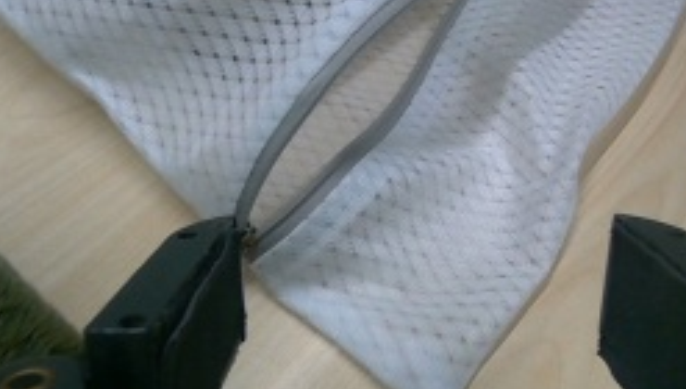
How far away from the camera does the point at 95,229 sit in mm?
199

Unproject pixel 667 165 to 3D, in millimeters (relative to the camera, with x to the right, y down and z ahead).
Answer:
(118, -11, 212)

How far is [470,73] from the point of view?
9.32 inches

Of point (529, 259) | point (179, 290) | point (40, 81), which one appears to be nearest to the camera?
point (179, 290)

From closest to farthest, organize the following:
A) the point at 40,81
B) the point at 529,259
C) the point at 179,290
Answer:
the point at 179,290 < the point at 529,259 < the point at 40,81

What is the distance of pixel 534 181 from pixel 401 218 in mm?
49

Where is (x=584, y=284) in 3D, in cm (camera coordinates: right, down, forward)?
(7.6, 2.8, 18.5)

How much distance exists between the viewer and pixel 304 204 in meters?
0.200

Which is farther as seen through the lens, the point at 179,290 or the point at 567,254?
the point at 567,254

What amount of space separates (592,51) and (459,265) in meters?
0.118

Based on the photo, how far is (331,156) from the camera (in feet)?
0.697

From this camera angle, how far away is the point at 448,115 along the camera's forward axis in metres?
0.224

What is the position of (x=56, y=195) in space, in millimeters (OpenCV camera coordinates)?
(-95, 1, 206)

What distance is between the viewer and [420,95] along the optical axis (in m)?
0.230

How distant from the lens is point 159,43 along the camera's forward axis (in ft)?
0.659

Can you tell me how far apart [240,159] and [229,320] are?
0.101 m

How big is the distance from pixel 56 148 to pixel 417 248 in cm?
13.1

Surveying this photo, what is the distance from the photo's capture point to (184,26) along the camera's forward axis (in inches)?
7.74

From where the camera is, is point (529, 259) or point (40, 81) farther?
point (40, 81)

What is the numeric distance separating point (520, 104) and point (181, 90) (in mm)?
123

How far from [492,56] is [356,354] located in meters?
0.136

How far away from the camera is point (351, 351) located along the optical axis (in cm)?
17.2

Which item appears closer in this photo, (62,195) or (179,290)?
(179,290)
